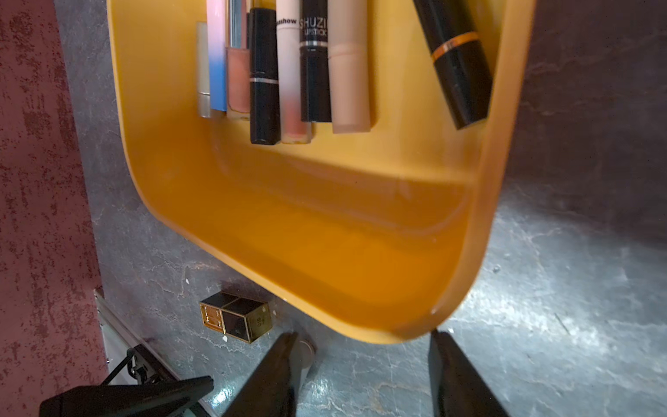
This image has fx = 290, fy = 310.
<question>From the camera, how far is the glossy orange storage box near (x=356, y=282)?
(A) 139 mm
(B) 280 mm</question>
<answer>A</answer>
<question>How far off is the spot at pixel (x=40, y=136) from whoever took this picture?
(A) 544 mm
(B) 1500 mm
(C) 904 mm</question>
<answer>A</answer>
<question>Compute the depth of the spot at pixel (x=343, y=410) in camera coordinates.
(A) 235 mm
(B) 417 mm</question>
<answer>A</answer>
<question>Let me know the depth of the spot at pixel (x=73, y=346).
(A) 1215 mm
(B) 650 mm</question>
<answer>B</answer>
